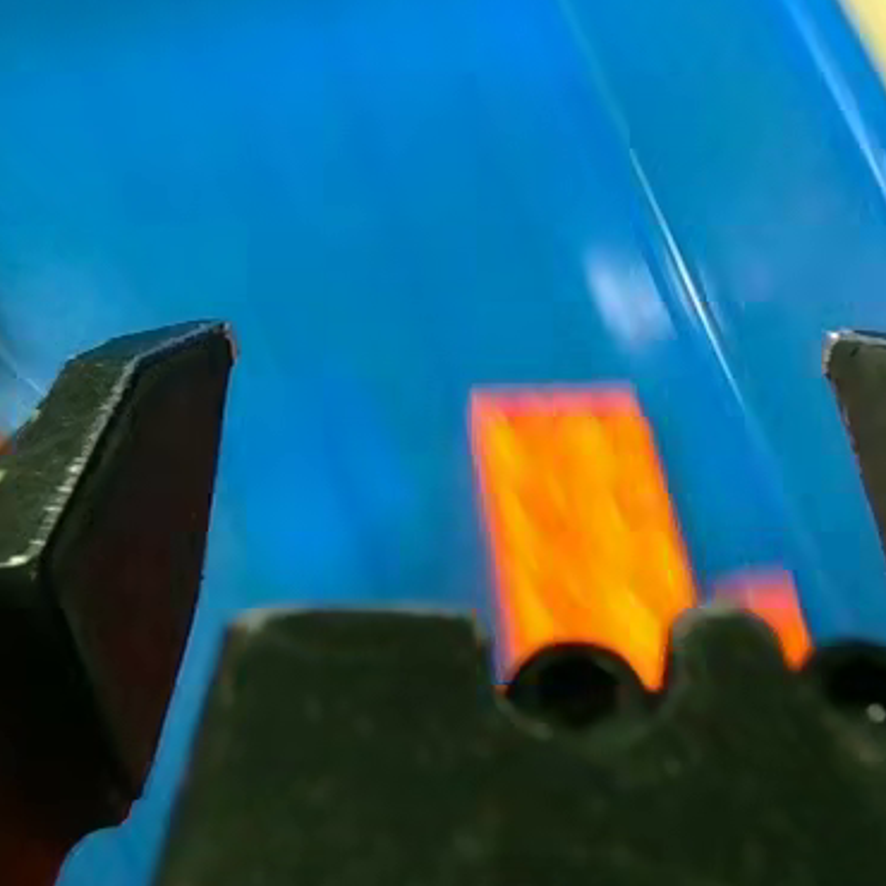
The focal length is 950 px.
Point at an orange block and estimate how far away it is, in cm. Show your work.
Location: (590, 566)
Endpoints: (492, 550), (677, 522)
Span in pixels = √((677 - 492)² + (550 - 522)²) = 187 px
Real span ≈ 3.0 cm
Depth = focal length · real span / span in pixels = 950 · 3.0 / 187 = 15.2 cm
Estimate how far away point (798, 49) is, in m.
0.143
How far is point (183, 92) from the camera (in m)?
0.182
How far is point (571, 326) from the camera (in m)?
0.177
